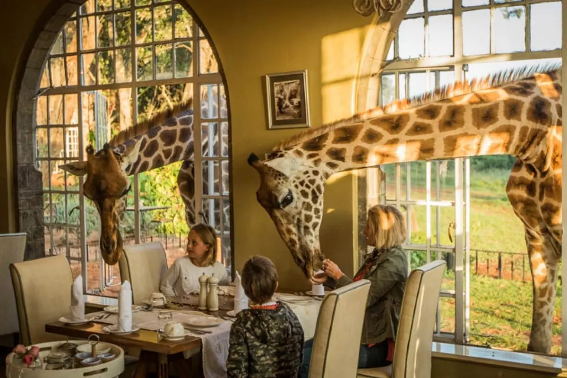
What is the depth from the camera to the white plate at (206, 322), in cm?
374.4
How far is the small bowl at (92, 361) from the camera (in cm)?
320.6
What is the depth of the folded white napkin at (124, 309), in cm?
362.7
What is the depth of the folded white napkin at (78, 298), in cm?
388.5
